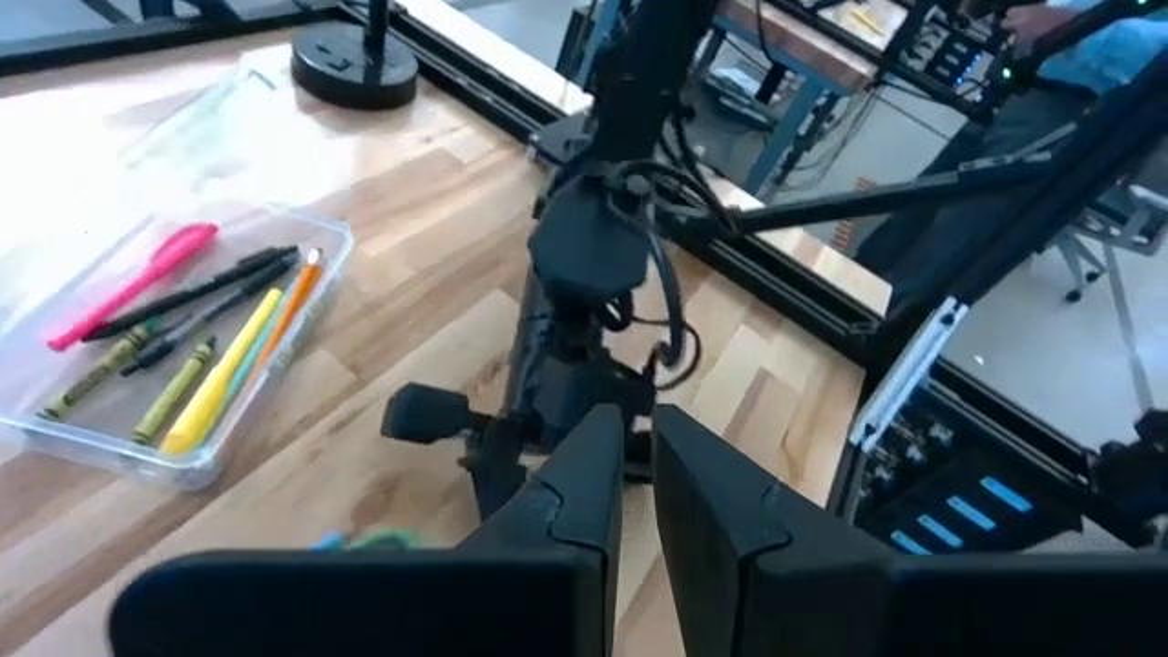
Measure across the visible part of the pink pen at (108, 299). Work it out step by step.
Actual size ≈ 12.8 cm
Opposite edges: (48, 345), (209, 225)
Size in the image = √((209 - 48)² + (345 - 225)²) = 201 px
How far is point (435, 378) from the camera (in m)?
0.420
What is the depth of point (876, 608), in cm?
3.9
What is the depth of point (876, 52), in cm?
143.4
